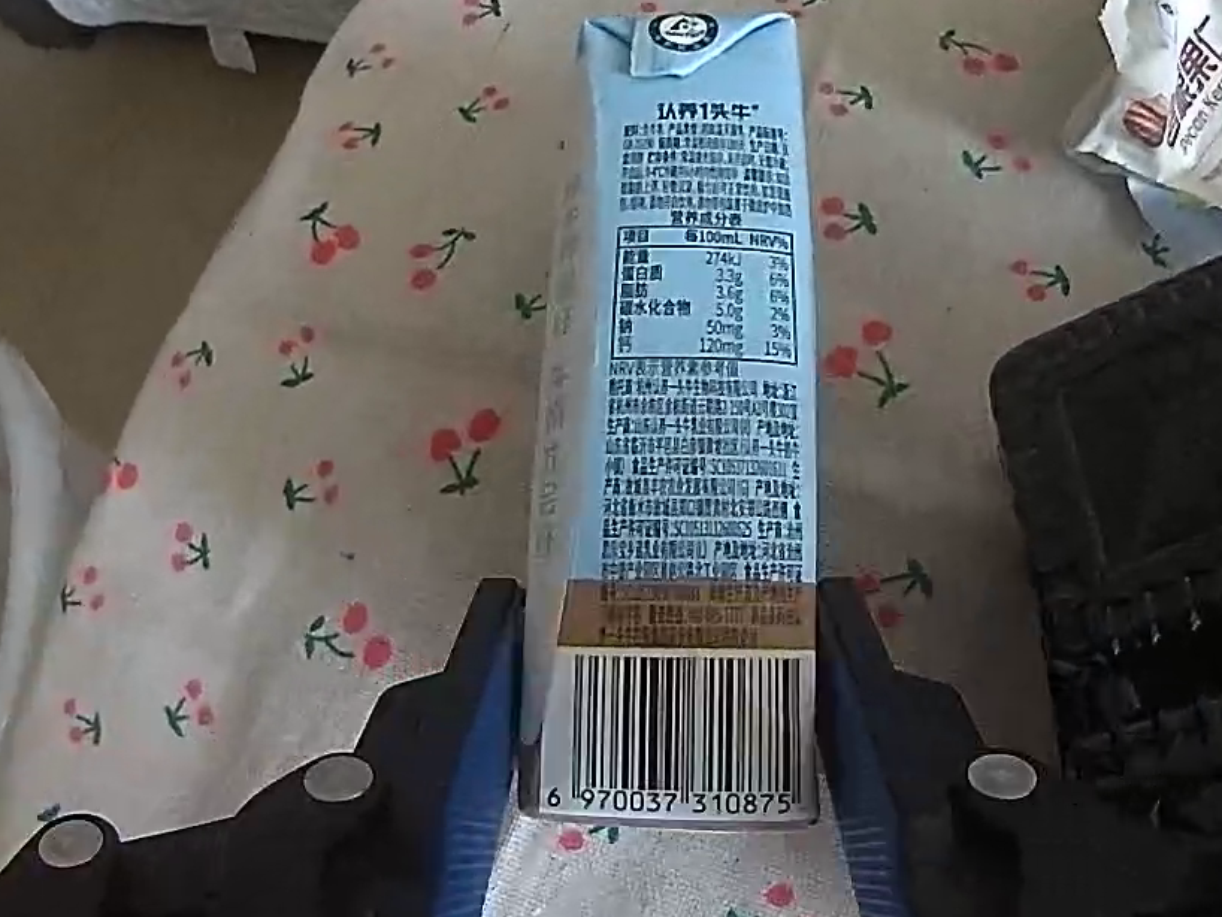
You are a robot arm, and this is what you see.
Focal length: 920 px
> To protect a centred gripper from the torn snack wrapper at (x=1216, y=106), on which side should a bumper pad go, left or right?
right
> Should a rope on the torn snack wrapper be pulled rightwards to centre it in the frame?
no
